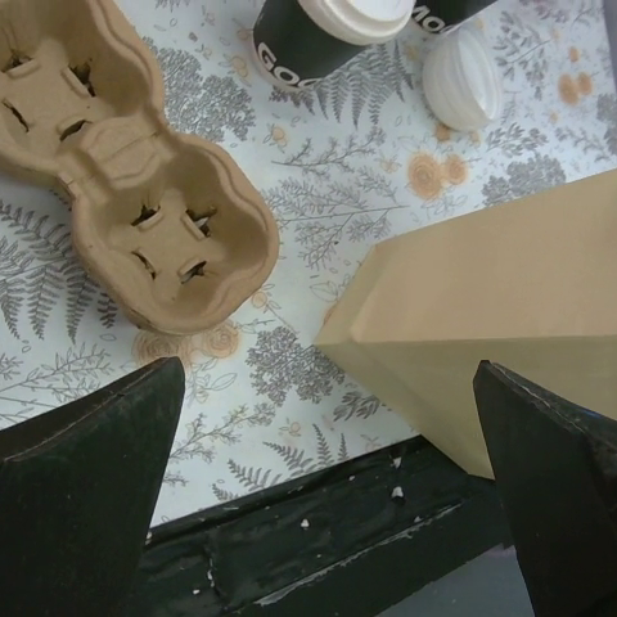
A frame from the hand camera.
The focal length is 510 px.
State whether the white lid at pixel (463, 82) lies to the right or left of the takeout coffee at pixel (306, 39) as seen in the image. right
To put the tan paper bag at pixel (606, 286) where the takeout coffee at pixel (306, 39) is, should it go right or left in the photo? left
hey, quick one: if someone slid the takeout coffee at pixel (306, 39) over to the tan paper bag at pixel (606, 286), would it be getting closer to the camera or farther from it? closer
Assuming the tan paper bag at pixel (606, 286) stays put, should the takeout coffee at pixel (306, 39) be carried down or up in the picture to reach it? down
